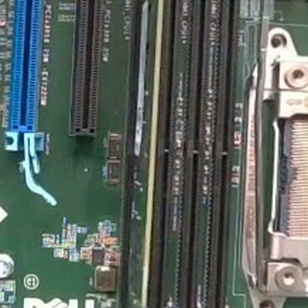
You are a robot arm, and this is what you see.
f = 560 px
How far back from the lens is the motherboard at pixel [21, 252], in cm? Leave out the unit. 19.0
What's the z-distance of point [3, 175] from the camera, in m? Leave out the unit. 0.188
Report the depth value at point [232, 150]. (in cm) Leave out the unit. 19.5
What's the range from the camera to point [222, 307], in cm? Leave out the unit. 19.6
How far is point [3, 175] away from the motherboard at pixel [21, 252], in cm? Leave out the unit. 2.7
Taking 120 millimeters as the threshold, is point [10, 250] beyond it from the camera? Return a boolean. True
